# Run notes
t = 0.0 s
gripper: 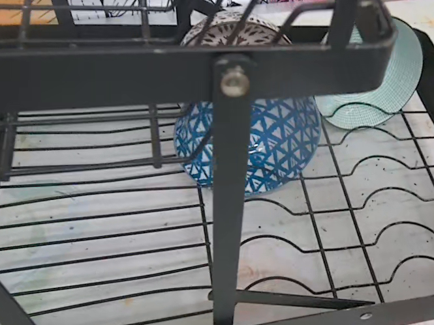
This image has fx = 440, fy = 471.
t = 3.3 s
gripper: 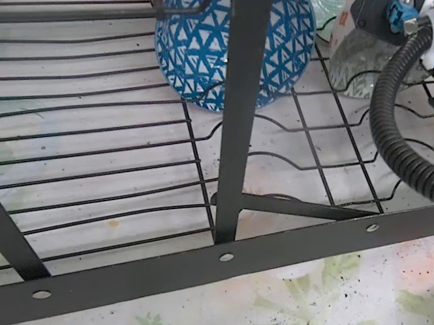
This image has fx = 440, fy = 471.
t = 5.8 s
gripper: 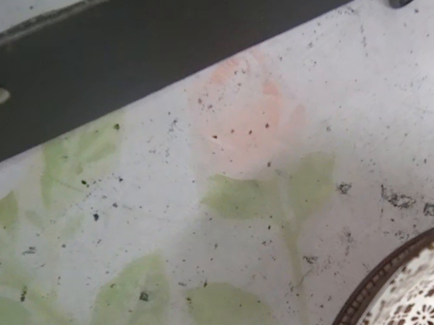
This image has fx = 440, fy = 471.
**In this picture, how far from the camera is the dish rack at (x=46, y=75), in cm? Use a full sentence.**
The dish rack at (x=46, y=75) lies at roughly 13.1 centimetres from the camera.

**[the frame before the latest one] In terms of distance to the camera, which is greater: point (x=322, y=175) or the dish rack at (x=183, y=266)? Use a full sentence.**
In terms of distance to the camera, between point (x=322, y=175) and the dish rack at (x=183, y=266) the larger belongs to point (x=322, y=175).

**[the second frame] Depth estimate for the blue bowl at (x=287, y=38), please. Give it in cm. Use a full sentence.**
From where the picture was taken, the blue bowl at (x=287, y=38) is about 33.8 centimetres away.

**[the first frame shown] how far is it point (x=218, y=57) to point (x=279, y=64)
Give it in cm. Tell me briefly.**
The estimated distance from point (x=279, y=64) to point (x=218, y=57) is 1.7 centimetres.

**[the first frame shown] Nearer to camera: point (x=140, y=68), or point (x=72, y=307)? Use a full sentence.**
Between point (x=140, y=68) and point (x=72, y=307), the one more in the foreground is point (x=140, y=68).

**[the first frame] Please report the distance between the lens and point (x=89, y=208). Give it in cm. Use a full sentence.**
Judging by eye, point (x=89, y=208) is 39.6 centimetres from the camera.

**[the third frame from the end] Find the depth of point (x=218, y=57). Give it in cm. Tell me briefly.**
Point (x=218, y=57) lies at roughly 13.1 centimetres from the camera.

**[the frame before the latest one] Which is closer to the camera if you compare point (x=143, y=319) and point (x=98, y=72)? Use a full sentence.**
Of the two, point (x=143, y=319) and point (x=98, y=72), the one nearest the camera is point (x=143, y=319).

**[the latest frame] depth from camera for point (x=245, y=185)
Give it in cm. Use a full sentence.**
Relative to the camera, point (x=245, y=185) sits at a depth of 17.5 centimetres.

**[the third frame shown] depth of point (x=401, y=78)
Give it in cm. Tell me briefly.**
Point (x=401, y=78) lies at roughly 17.5 centimetres from the camera.

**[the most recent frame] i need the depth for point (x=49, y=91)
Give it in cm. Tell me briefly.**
Along the camera's viewing axis, point (x=49, y=91) is 13.8 centimetres out.

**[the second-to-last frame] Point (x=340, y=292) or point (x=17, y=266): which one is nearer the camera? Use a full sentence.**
Comparing point (x=340, y=292) and point (x=17, y=266), the smaller distance from the camera belongs to point (x=17, y=266).

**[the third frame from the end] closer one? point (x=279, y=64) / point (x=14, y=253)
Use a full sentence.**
Comparing point (x=279, y=64) with point (x=14, y=253), the nearer to the camera is point (x=279, y=64).

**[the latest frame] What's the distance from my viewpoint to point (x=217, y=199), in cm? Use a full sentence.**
The estimated depth of point (x=217, y=199) from the camera is 17.5 centimetres.

